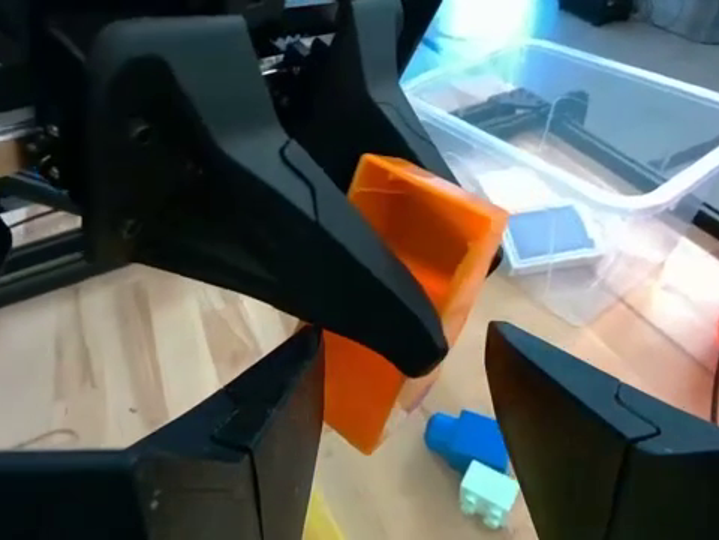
- Where along the depth axis is the blue brick at pixel (469,437), counting from the camera? Give it in mm. Leave out the unit.
= 327
- From the camera, how far is the point at (435,443)? Give it in mm. Leave out the unit.
= 336
- please estimate depth for the point at (647,105)
Give it in mm. Leave out the unit.
= 432
- Going by depth from the camera, is the point at (310,206) the nearer one relative to the point at (244,308)? Answer yes or no.
= yes
- Do you think the point at (30,273) or the point at (330,272) is closer to the camera?
= point at (330,272)
- How far does the camera sit from the point at (214,120)? Give it in mm. Leave out the unit.
= 88
- Give me the direct distance from the point at (244,308) to the blue brick at pixel (469,437). Give it in mm. Leave out the unit.
= 250
